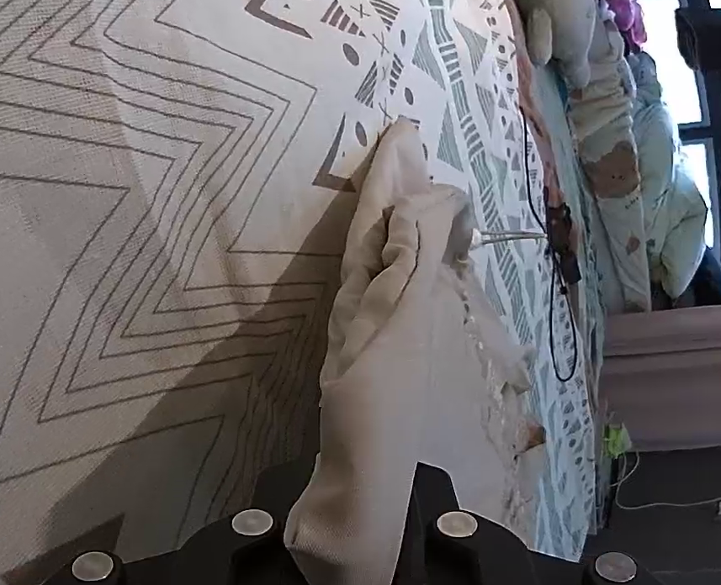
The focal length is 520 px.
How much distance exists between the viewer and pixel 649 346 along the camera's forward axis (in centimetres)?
175.3

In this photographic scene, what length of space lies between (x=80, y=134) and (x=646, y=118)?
211.2 centimetres

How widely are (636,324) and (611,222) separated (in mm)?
401

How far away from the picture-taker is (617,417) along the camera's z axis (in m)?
1.998

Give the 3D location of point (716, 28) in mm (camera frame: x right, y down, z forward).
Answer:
(1314, -963, 1382)

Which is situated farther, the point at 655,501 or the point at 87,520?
the point at 655,501

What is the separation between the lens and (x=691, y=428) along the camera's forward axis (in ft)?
6.194

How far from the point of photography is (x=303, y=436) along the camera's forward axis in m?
0.208

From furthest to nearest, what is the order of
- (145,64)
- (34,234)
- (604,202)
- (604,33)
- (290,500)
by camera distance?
(604,202), (604,33), (145,64), (34,234), (290,500)

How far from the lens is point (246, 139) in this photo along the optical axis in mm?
183

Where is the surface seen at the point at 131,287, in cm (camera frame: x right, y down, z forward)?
(-6.7, -0.1, 14.1)

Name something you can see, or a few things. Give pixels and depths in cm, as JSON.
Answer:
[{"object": "bed cover", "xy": [10, 124], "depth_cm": 10.1}]

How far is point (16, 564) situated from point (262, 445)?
4.12 inches

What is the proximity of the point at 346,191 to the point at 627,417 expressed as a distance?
216.5 cm

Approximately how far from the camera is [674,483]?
188.2 centimetres

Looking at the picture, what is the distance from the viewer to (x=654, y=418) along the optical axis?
6.358 feet

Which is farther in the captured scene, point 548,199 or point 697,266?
point 697,266

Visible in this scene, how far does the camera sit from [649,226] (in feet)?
5.721
